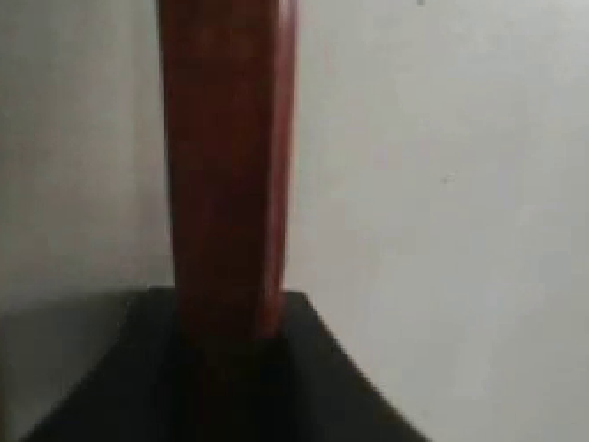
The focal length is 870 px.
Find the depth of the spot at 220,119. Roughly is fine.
8 centimetres

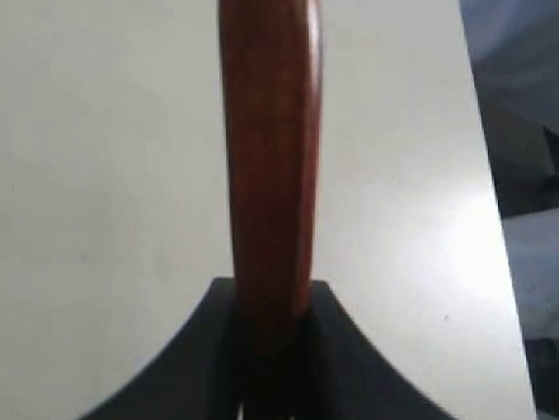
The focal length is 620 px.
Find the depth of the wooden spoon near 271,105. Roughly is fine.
8 centimetres

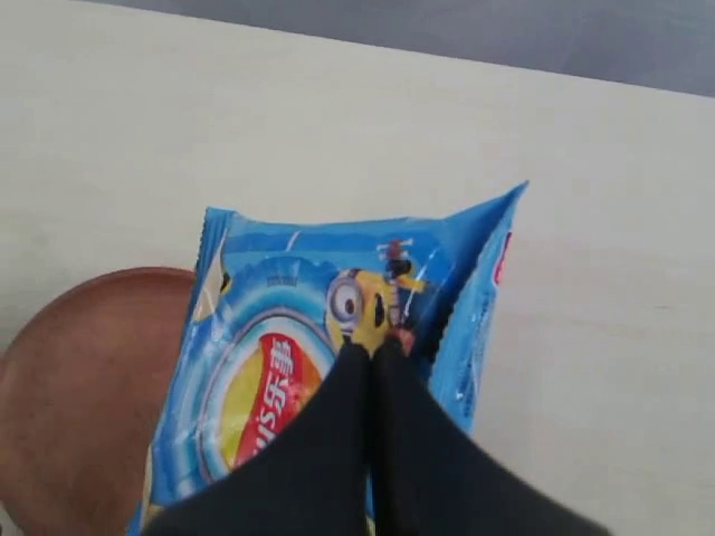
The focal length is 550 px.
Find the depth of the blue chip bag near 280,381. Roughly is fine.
14 centimetres

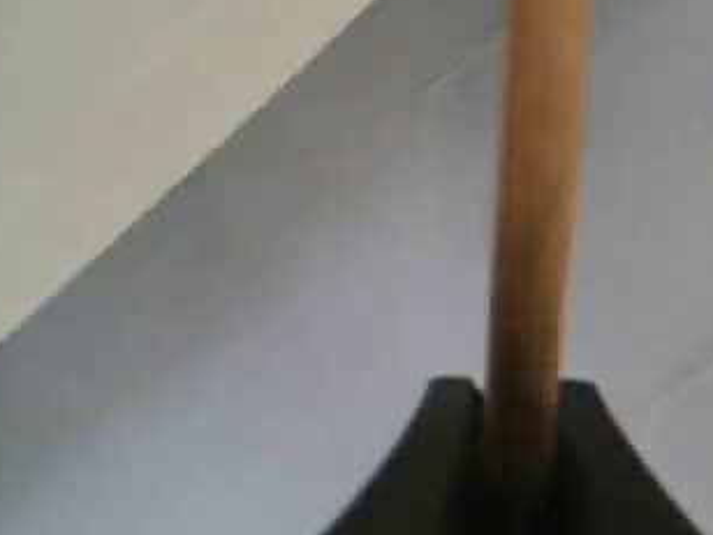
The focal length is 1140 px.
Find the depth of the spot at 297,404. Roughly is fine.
79 centimetres

